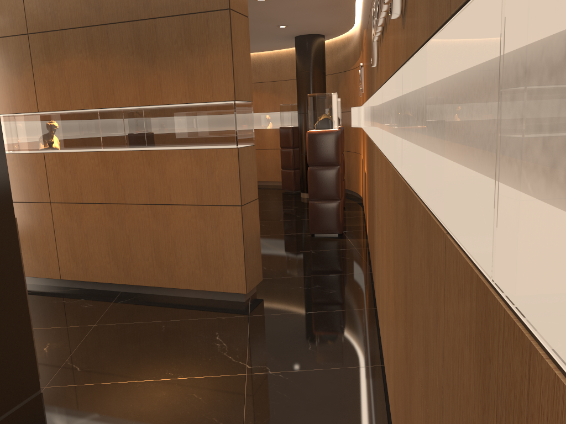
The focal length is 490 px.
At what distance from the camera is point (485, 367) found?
2.26ft

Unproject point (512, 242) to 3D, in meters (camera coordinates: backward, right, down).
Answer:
(-0.58, 0.27, 0.04)

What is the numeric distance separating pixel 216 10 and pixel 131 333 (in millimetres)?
2779

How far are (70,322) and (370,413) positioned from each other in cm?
282

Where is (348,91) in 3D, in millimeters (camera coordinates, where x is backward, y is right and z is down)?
(-10185, 1361, -2510)

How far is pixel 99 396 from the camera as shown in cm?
312

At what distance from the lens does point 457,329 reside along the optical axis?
2.86 ft

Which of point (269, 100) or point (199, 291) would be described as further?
point (269, 100)

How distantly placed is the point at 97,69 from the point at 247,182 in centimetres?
178

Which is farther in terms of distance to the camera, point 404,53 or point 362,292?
point 362,292

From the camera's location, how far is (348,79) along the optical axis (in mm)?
10128

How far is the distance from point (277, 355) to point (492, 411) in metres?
3.01

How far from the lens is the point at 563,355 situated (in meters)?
0.44

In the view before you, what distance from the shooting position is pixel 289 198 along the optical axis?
34.4ft

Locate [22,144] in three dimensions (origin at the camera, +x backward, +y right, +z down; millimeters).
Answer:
(-5043, -2681, -697)

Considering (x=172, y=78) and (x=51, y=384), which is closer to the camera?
(x=51, y=384)

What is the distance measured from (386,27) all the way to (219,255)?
8.84 feet

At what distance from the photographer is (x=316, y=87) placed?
32.6ft

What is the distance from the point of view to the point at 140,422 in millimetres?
2822

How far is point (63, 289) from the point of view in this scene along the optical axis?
522cm

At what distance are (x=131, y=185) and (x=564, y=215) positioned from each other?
15.1 feet

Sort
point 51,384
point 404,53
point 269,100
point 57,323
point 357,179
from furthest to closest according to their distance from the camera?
point 269,100, point 357,179, point 57,323, point 51,384, point 404,53

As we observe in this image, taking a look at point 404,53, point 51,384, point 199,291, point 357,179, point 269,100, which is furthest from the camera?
point 269,100
